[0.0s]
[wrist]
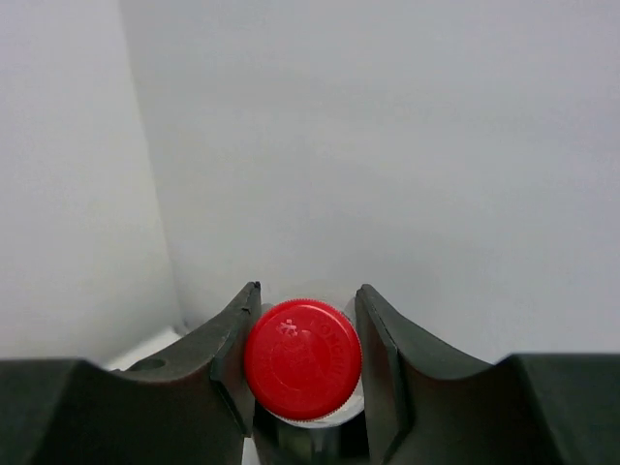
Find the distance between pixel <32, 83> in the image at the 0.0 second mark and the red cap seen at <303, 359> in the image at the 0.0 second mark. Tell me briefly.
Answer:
83.3 cm
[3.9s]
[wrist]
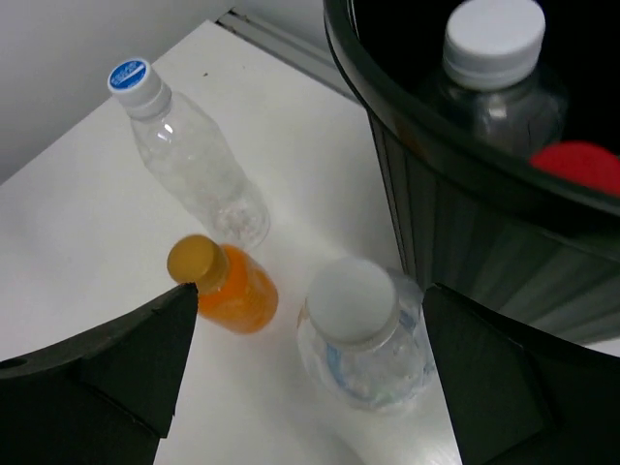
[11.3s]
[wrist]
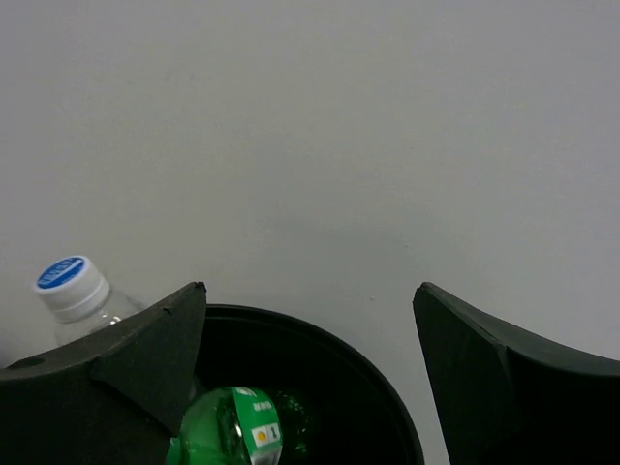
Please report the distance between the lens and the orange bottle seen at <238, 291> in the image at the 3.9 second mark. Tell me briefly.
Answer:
Around 30.0 cm.
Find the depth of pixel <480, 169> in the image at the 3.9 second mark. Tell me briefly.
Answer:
Roughly 9.0 cm from the viewpoint.
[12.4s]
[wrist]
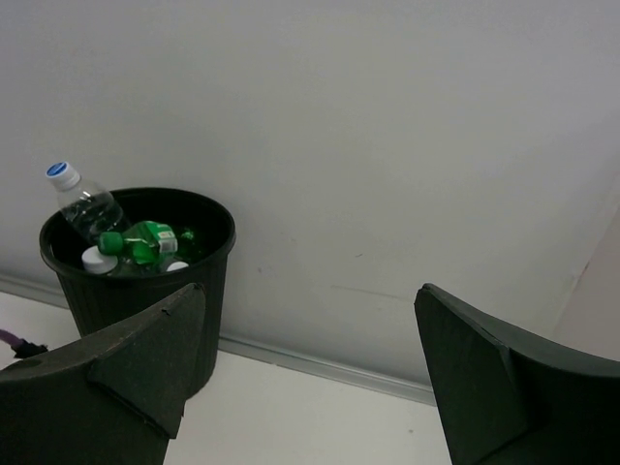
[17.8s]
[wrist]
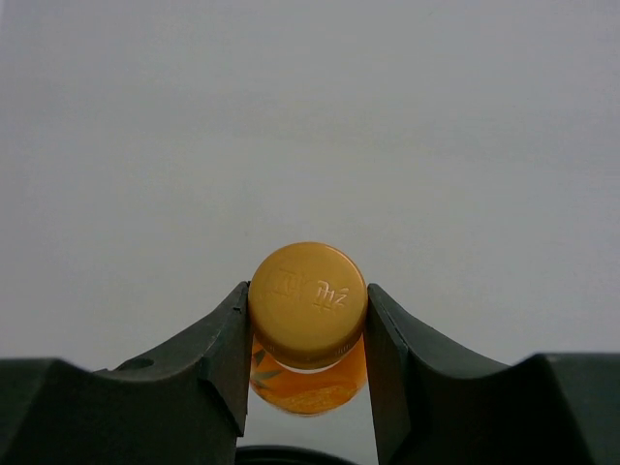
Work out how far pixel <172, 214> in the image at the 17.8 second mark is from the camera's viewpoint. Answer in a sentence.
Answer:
That's 45.0 cm.
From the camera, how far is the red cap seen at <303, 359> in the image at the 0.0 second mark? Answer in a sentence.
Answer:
It's 10.5 cm away.
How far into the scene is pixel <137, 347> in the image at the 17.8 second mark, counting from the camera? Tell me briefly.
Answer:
Roughly 45.9 cm from the viewpoint.
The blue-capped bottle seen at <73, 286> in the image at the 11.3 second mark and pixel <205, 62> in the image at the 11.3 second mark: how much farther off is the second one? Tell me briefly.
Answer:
Something like 14.1 cm.
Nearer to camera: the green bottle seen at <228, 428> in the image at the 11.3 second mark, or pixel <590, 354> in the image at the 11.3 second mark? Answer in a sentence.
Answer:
Pixel <590, 354> in the image at the 11.3 second mark is the nearer one.
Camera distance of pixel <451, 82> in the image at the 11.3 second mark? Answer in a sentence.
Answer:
It's 26.4 cm away.
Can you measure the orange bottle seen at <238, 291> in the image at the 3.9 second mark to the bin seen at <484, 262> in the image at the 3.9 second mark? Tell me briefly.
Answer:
Best guess: 20.4 cm.
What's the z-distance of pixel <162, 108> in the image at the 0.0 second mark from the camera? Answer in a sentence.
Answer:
The depth is 79.0 cm.
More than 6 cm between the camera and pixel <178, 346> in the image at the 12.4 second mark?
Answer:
yes
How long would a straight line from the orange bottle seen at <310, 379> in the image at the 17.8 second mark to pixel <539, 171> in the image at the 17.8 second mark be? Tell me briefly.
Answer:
Roughly 27.8 cm.
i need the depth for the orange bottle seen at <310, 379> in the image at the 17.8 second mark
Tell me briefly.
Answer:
14.1 cm.
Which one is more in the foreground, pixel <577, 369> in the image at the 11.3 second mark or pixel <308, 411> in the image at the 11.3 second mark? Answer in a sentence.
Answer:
Pixel <577, 369> in the image at the 11.3 second mark is closest.
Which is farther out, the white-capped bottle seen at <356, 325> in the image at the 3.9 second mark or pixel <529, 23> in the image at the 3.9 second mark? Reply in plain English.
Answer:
Pixel <529, 23> in the image at the 3.9 second mark, by depth.
